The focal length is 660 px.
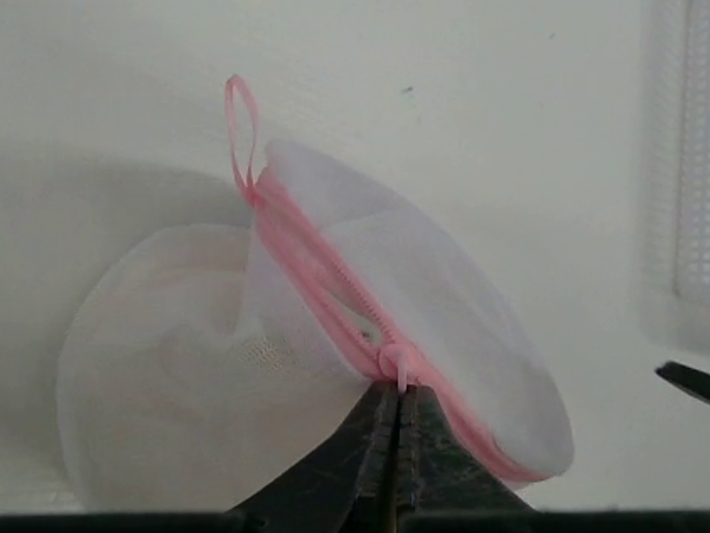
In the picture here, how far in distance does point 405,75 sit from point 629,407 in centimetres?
32.5

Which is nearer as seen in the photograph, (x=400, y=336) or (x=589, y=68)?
(x=400, y=336)

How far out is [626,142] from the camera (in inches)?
20.28

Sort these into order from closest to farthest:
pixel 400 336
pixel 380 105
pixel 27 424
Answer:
1. pixel 400 336
2. pixel 27 424
3. pixel 380 105

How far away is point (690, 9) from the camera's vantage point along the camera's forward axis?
573mm

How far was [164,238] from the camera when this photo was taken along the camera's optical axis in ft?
0.989

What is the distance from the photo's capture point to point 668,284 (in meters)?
0.551

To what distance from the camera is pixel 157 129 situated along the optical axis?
0.991 ft

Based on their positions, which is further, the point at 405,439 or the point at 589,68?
the point at 589,68

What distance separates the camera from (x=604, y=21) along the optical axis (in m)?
0.499

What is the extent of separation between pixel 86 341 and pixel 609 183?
0.390 m

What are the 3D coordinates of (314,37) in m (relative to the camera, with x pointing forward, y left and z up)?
(0.349, 0.020, 0.115)

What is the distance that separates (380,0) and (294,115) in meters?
0.089

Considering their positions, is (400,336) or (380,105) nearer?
(400,336)

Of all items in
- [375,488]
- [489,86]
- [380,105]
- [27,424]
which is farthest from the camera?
[489,86]

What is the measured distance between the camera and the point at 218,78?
0.319 meters

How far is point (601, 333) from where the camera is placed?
49.3 centimetres

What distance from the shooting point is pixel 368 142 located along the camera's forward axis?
36.8cm

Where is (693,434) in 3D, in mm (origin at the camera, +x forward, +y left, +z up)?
(577, -318, -156)

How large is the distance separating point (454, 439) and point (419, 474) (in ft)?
0.055

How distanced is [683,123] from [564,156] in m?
0.177

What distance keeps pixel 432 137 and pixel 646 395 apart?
0.304 metres

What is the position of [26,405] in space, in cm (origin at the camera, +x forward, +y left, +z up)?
(26.8, 12.8, -5.5)
